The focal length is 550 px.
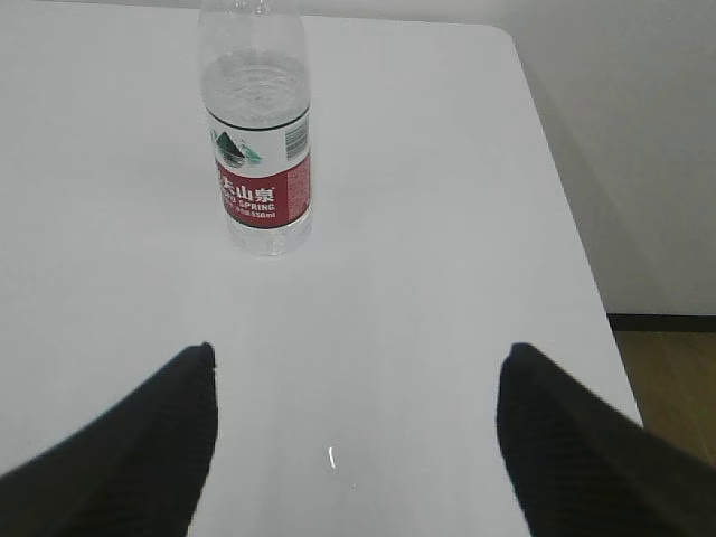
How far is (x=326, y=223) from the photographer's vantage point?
43.9 centimetres

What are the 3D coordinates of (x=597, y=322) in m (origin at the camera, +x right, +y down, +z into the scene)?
(0.173, 0.054, 0.402)

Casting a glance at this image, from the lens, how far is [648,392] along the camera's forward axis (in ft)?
3.961

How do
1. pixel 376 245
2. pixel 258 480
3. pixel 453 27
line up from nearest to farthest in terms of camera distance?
pixel 258 480, pixel 376 245, pixel 453 27

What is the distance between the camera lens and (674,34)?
652 mm

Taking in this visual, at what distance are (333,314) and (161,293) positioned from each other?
0.122 m

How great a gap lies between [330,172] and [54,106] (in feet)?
0.834

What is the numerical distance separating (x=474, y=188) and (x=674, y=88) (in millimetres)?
416

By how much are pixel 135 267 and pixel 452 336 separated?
232 mm

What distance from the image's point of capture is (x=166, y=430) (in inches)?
3.52

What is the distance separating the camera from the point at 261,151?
1.079 feet

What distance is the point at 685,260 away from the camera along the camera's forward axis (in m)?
1.020

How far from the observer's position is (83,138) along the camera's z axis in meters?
0.471

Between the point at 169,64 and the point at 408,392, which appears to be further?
the point at 169,64

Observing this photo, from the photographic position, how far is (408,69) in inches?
22.46

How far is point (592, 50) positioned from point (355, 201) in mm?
409

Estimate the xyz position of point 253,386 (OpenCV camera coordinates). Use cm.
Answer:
(-6.8, 8.8, 35.1)

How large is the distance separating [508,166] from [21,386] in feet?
1.337

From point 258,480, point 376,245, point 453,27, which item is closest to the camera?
point 258,480

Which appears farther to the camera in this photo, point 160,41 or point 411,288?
point 160,41

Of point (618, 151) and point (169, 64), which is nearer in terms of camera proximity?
point (169, 64)

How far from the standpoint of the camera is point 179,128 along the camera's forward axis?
1.604 ft

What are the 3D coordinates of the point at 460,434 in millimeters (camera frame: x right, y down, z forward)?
(62, 116, 343)
